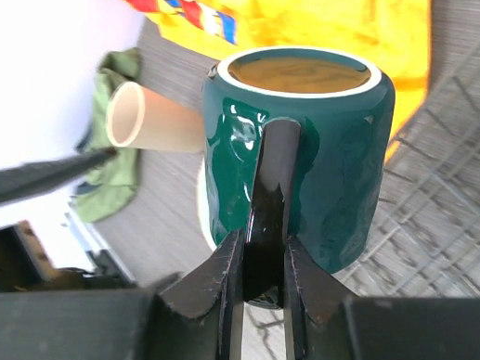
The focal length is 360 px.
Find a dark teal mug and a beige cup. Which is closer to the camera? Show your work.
Dark teal mug: at (299, 149), depth ≈ 12.5 cm
Beige cup: at (149, 117), depth ≈ 47.1 cm
Compare the depths: 12.5 < 47.1
Closer: dark teal mug
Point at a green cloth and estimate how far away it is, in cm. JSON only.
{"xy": [117, 179], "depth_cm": 69.2}
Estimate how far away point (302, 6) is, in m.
0.341
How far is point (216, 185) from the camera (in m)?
0.152
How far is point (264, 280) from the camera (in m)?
0.128
